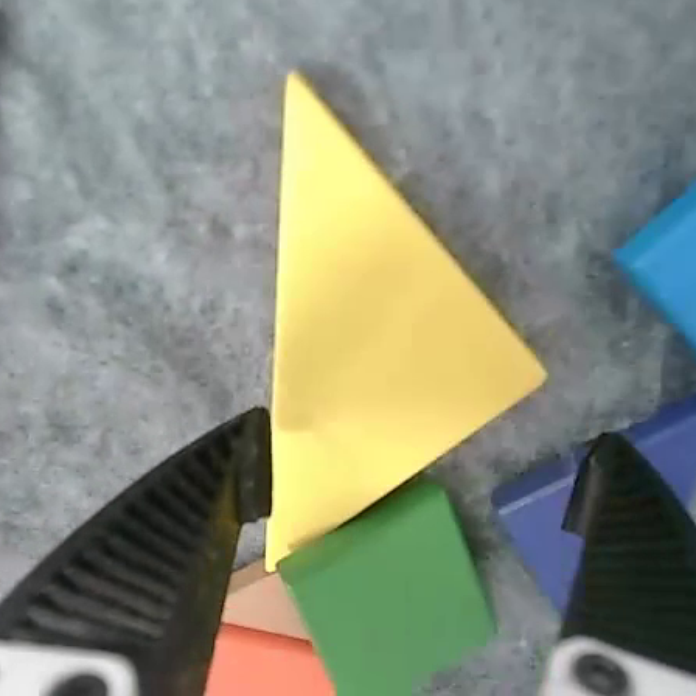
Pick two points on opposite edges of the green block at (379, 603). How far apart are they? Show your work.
Physical span: about 3.5 cm
Opposite edges: (311, 637), (473, 559)
Span in the image = sqrt((473 - 311)^2 + (637 - 559)^2) = 180 px
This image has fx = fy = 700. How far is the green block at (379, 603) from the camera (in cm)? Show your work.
Distance from the camera = focal length * physical span / span in the image = 700 * 3.5 / 180 = 13.6 cm
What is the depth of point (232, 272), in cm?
12.6
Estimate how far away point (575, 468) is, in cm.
13.6
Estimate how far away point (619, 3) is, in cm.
10.8
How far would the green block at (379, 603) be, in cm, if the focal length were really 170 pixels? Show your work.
Distance from the camera = focal length * physical span / span in the image = 170 * 3.5 / 180 = 3.3 cm
